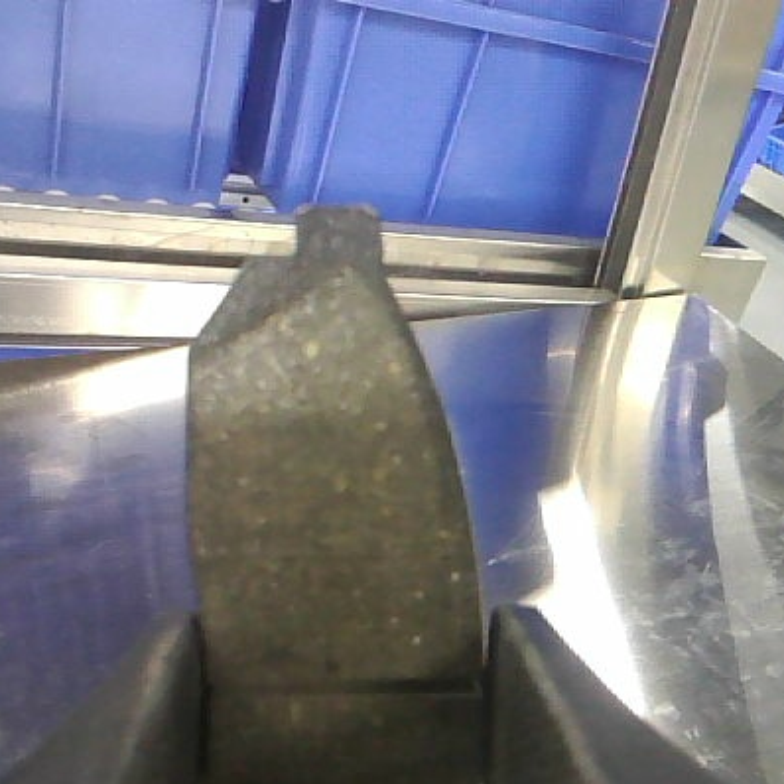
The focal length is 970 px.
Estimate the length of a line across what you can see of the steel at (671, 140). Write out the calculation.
Real size ≈ 7.3 cm
Endpoints: (638, 132), (731, 157)
Size in the image = √((731 − 638)² + (157 − 132)²) = 96 px
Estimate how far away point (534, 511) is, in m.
0.530
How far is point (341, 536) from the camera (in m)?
0.108
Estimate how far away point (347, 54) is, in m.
0.670
